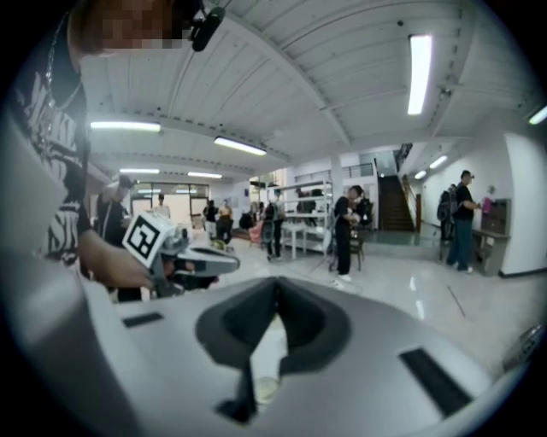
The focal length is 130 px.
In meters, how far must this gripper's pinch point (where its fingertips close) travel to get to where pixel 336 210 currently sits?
1.932

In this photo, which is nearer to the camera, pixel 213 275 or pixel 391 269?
pixel 213 275

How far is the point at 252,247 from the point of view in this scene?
402.0 cm

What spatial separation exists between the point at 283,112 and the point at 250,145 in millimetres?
957

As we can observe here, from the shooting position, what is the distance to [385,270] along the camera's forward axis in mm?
1830

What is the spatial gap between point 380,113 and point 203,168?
4979 mm

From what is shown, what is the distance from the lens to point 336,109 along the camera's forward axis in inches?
68.24

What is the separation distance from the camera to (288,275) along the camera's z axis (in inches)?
86.55

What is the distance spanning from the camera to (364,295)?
4.499 ft

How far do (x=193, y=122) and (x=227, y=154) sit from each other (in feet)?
5.621

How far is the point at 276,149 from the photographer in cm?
343.0

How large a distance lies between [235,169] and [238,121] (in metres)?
2.780

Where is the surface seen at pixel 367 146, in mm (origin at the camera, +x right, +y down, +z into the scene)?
(2116, -1630, 2477)

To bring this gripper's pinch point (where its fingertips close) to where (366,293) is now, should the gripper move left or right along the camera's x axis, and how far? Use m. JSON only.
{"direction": "right", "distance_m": 1.232}

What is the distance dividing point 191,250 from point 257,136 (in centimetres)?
309.3

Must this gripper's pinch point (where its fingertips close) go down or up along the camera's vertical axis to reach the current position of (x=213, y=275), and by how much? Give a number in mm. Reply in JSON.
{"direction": "down", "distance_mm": 49}

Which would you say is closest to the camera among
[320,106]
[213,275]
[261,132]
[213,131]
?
[213,275]

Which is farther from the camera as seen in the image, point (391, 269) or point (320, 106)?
point (391, 269)

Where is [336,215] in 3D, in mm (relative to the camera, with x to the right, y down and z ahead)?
(873, 14, 1825)

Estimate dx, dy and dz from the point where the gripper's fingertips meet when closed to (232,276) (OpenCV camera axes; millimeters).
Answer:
(-874, 1123, 2112)

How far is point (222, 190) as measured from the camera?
230.72 inches

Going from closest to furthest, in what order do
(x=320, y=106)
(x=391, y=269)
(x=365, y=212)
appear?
(x=320, y=106)
(x=391, y=269)
(x=365, y=212)

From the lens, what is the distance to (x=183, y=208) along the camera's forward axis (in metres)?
4.993

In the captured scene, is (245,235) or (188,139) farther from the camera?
(245,235)

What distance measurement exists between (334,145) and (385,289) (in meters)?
3.336

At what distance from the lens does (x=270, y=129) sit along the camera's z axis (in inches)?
94.78

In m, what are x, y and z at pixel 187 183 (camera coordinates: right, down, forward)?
(-4.040, -1.406, 4.919)
